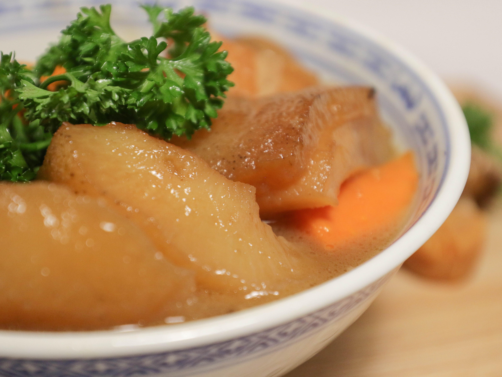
Who is nearer to the camera, the brown braised food piece near (x=176, y=205) or the orange carrot slice near (x=364, y=205)?
the brown braised food piece

Estimate the actual length of the brown braised food piece near (x=176, y=205). Use cm. A rough figure will do.
about 5cm

